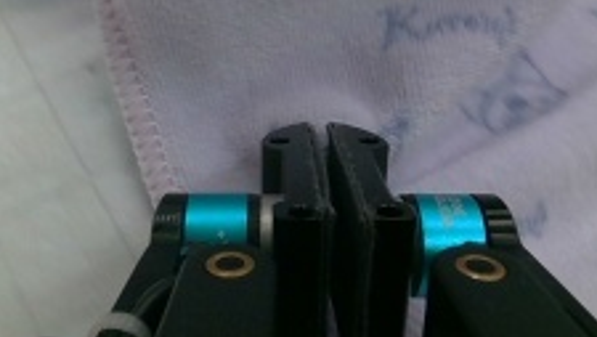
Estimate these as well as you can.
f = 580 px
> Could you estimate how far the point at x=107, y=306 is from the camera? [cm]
Looks like 10.1 cm.
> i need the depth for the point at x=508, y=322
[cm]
It's 6.4 cm away.
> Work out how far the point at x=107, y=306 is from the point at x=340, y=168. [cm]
approx 4.9 cm
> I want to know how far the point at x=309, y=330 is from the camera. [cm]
That's 8.0 cm.
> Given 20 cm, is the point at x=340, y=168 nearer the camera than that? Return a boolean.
true
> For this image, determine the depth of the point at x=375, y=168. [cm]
Approximately 8.8 cm.
